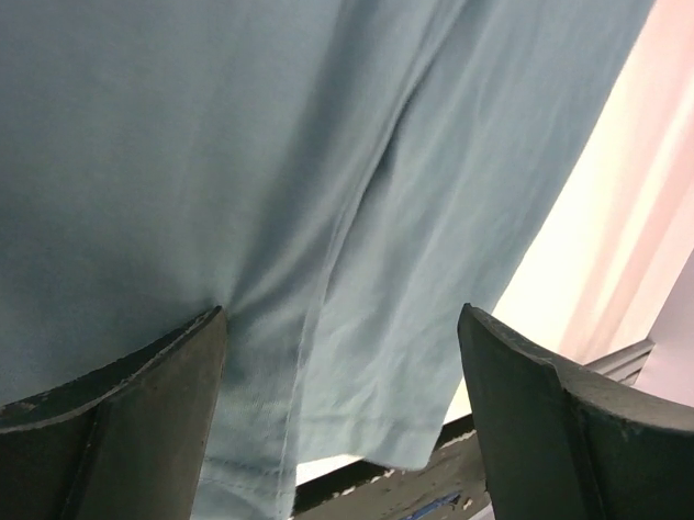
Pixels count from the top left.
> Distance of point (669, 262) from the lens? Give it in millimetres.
518 mm
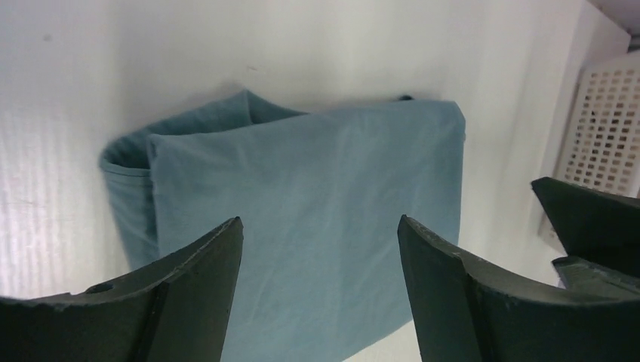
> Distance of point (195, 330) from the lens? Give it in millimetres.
91 mm
